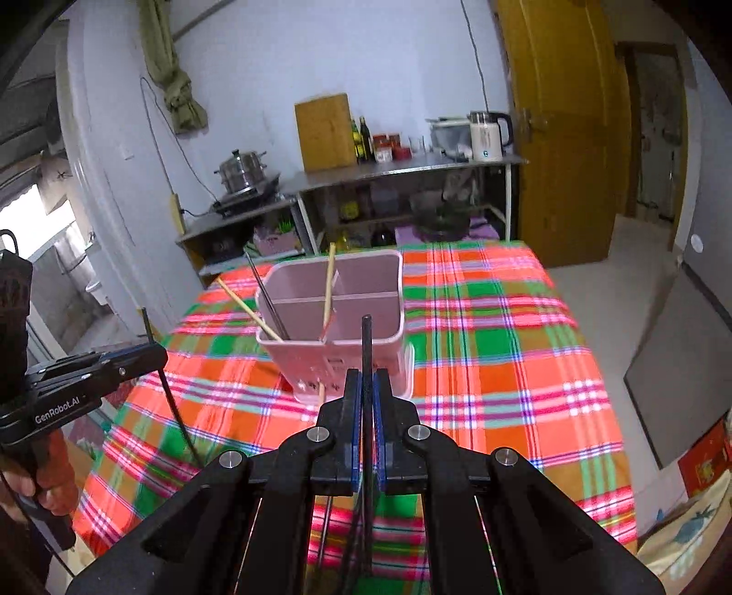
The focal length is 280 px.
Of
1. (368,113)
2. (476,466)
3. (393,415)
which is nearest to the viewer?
(476,466)

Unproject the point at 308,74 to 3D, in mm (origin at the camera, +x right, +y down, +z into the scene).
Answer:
(-317, -1324, 1170)

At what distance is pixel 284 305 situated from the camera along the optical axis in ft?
0.95

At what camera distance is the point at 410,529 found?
0.19 metres

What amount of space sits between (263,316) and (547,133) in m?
1.55

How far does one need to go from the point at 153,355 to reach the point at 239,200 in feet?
4.20

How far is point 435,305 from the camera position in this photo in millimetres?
397

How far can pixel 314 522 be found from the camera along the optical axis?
20.9 cm

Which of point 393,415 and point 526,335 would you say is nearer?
point 393,415

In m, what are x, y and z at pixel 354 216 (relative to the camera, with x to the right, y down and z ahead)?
(-0.055, -0.524, 1.574)

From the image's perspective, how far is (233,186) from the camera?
1.28m

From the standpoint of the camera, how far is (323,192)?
58.07 inches

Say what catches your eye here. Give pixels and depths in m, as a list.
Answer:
- pink divided utensil basket (302, 362): 0.278 m
- kettle (487, 131): 0.977 m

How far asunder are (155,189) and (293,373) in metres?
1.44

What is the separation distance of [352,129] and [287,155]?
1.416ft

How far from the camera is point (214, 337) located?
1.502 feet

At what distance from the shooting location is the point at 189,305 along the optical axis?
4.611 feet

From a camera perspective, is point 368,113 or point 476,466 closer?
point 476,466
